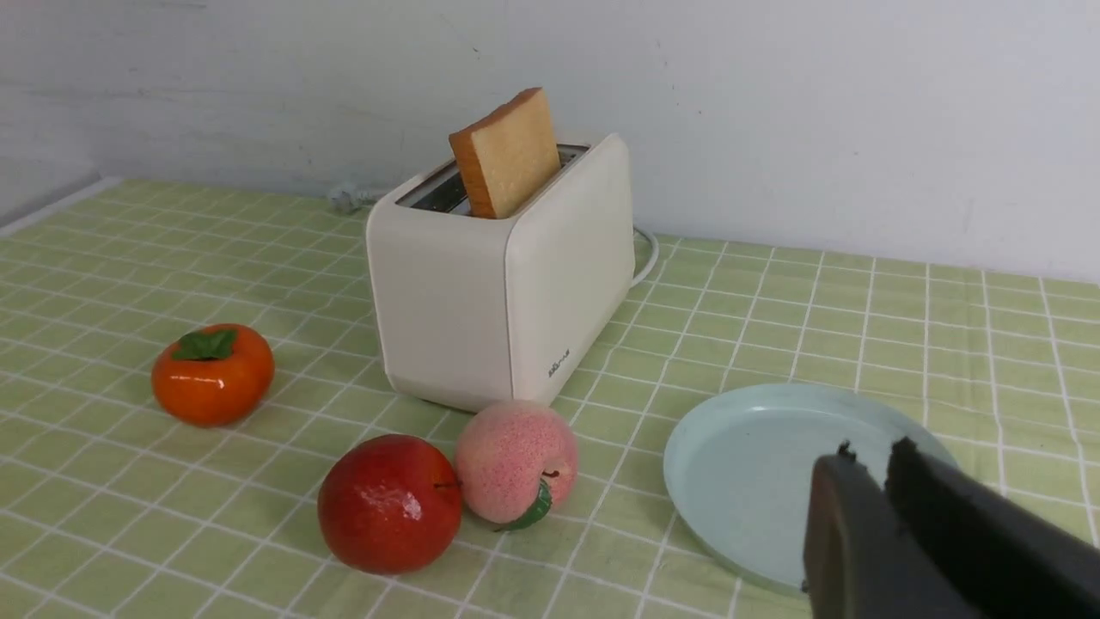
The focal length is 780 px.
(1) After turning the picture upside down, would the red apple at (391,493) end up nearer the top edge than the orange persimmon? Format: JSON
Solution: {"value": "yes"}
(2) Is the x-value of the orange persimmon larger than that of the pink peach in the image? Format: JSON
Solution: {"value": "no"}
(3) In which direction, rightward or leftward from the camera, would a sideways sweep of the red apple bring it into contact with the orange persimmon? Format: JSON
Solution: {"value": "leftward"}
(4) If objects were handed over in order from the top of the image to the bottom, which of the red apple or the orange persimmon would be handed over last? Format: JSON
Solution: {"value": "the red apple"}
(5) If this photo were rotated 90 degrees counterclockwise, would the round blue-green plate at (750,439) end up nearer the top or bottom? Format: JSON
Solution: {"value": "top"}
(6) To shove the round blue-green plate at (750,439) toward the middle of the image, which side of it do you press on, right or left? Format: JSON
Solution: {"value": "right"}
